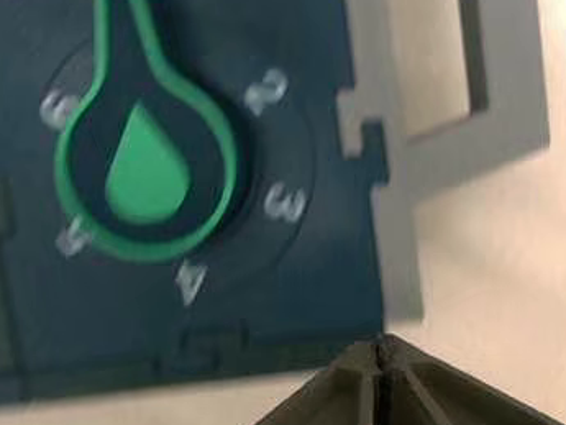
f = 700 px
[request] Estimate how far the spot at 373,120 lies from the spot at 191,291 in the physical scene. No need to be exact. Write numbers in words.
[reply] seven centimetres
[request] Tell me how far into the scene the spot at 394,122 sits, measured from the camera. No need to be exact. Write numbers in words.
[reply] eighteen centimetres
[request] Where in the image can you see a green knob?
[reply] 145,158
